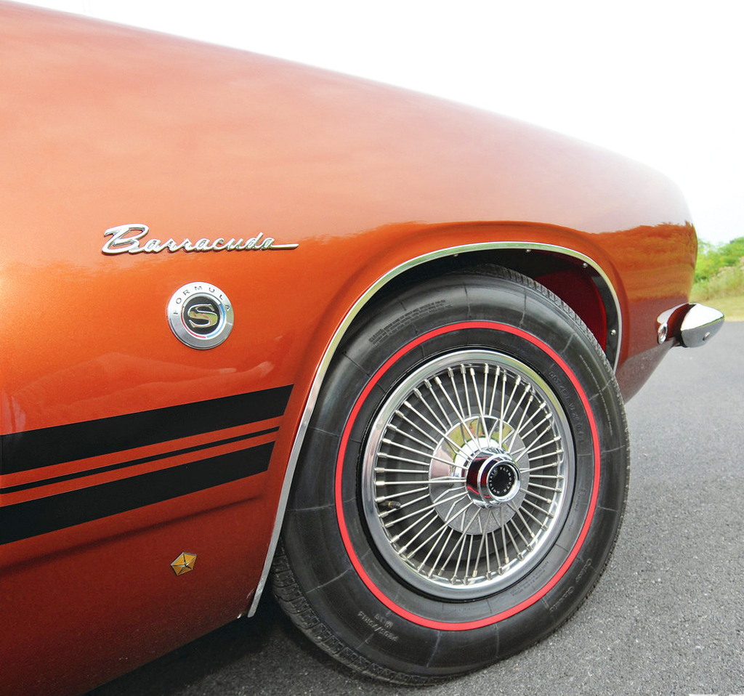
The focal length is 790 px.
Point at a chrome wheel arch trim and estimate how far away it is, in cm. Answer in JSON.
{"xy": [360, 307], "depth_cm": 110.0}
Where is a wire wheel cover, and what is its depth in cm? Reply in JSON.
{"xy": [468, 474], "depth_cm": 121.8}
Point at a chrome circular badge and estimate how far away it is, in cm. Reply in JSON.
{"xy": [200, 315], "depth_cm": 97.3}
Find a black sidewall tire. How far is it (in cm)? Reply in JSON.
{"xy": [333, 423], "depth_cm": 110.4}
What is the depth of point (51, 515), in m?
0.901
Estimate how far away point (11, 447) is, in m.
0.874
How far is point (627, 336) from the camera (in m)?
1.471
